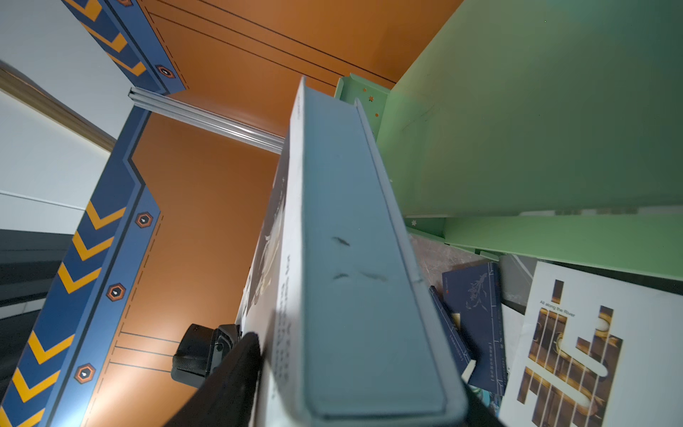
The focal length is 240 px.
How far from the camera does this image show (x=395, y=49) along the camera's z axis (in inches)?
15.95

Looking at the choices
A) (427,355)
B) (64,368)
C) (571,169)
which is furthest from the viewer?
(64,368)

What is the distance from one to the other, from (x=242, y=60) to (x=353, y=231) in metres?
0.570

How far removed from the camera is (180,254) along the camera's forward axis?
0.721 meters

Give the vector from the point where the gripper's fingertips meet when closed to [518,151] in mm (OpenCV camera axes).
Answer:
(96, -77, 29)

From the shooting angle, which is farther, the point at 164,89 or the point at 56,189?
the point at 56,189

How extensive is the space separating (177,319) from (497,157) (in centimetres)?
84.9

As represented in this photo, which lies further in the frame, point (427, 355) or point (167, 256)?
point (167, 256)

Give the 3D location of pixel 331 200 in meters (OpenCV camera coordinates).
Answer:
(-0.001, -0.002, 0.091)

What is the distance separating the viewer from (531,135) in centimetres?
11.8

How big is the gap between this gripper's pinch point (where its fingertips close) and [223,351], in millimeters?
250

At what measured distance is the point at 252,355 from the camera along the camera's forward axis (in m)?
0.087

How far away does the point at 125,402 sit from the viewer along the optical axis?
64.2 cm

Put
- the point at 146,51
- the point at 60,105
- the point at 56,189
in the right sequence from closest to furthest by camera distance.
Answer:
the point at 146,51 → the point at 60,105 → the point at 56,189

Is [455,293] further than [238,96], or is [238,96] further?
[238,96]

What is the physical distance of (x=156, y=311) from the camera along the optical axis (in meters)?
0.686

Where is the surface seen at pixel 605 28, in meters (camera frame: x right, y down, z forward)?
(0.111, -0.068, 0.097)

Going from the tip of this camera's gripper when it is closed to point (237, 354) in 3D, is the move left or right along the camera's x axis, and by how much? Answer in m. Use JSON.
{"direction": "left", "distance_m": 0.031}

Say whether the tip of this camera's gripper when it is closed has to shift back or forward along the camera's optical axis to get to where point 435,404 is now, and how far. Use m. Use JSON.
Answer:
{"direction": "back", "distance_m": 0.038}

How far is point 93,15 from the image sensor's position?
19.57 inches

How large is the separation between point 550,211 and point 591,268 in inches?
11.76

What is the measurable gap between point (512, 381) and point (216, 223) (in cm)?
77.2

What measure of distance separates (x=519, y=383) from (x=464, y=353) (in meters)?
0.092

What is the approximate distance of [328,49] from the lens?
439mm

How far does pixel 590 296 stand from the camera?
0.278 metres

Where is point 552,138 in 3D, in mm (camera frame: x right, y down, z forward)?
(98, -29, 107)

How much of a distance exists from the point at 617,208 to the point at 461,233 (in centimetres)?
30.0
